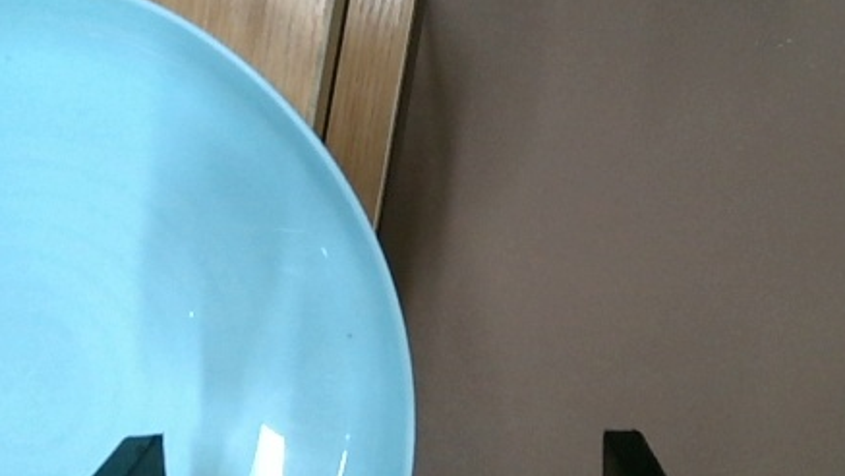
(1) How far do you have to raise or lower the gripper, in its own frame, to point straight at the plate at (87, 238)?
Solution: Shift 45 millimetres up.
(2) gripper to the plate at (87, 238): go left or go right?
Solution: Left, judging by the image.
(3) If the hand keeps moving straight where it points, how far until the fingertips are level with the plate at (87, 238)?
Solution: 8 millimetres forward.
